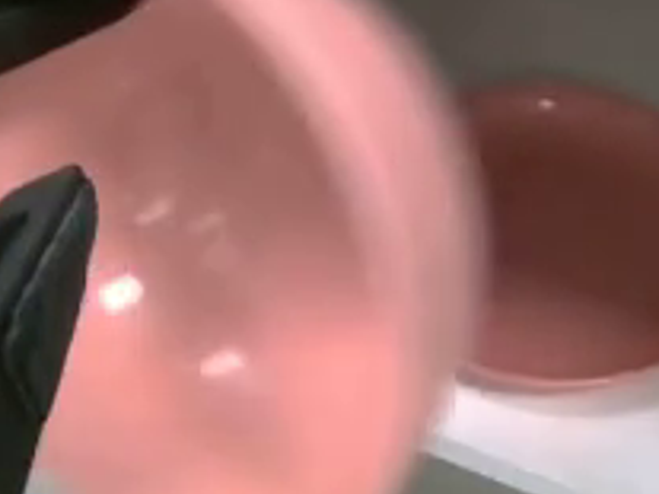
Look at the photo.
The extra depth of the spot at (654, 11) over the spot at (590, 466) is one hundred forty-nine millimetres.
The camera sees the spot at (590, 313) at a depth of three hundred eighty-one millimetres.
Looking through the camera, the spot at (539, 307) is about three hundred eighty-seven millimetres away.
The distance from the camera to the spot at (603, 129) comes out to four hundred thirty-seven millimetres.
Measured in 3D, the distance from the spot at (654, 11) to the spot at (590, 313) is two hundred one millimetres.
